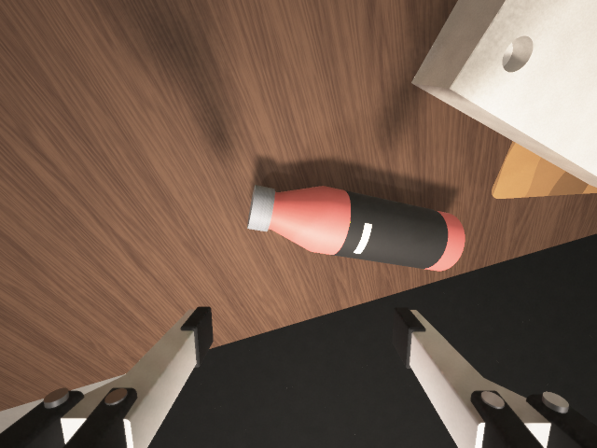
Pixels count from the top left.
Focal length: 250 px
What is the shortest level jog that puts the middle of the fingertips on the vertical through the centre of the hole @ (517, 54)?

15.2 centimetres.

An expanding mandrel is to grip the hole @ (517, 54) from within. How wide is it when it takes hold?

1.5 centimetres.

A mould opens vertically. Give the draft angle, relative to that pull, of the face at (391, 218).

39 degrees.

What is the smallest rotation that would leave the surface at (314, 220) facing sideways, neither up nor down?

59 degrees.

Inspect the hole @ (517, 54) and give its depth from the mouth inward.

1.2 centimetres.

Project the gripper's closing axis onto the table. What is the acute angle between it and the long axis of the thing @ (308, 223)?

16 degrees.

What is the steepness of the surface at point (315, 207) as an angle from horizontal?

51 degrees.

